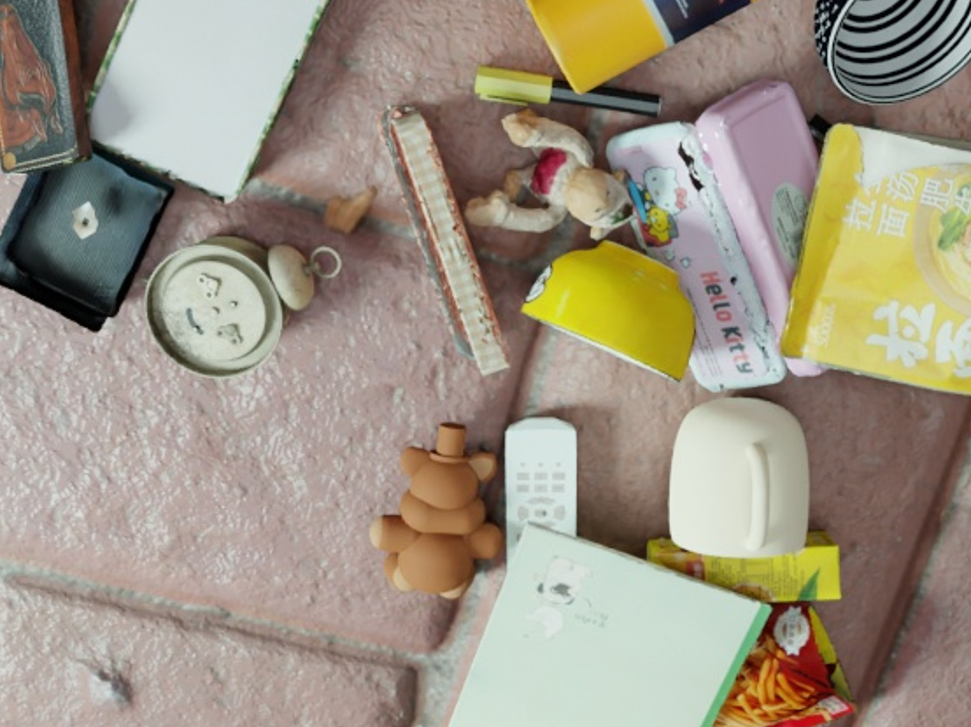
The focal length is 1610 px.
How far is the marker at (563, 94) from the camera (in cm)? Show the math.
Edges: (474, 81), (661, 108)
Actual span parallel to the image plane ≈ 12.6 cm
Apparent span = √((661 - 474)² + (108 - 81)²) = 189 px
Distance = focal length · actual span / apparent span = 1610 · 12.6 / 189 = 107.3 cm
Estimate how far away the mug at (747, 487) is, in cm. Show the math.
Edges: (739, 396), (739, 558)
Actual span parallel to the image plane ≈ 11.2 cm
Apparent span = 558 - 396 = 162 px
Distance = focal length · actual span / apparent span = 1610 · 11.2 / 162 = 111.3 cm
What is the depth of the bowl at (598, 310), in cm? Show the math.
Edges: (536, 280), (692, 351)
Actual span parallel to the image plane ≈ 11.4 cm
Apparent span = √((692 - 536)² + (351 - 280)²) = 171 px
Distance = focal length · actual span / apparent span = 1610 · 11.4 / 171 = 107.3 cm
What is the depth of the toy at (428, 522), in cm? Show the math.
Edges: (449, 422), (449, 600)
Actual span parallel to the image plane ≈ 12.7 cm
Apparent span = 600 - 422 = 178 px
Distance = focal length · actual span / apparent span = 1610 · 12.7 / 178 = 114.9 cm
